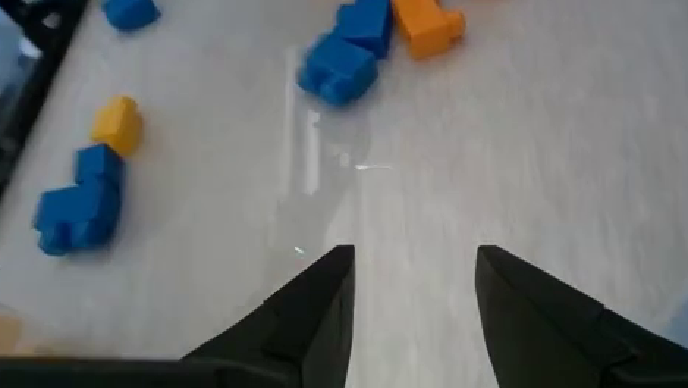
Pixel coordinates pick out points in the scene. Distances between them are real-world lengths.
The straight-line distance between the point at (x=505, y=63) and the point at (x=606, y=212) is 17.4 centimetres.
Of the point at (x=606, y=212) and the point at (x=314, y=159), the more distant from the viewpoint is the point at (x=314, y=159).
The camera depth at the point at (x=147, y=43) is 58.5 centimetres.
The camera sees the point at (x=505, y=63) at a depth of 44.9 centimetres.
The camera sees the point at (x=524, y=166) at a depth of 39.1 centimetres.
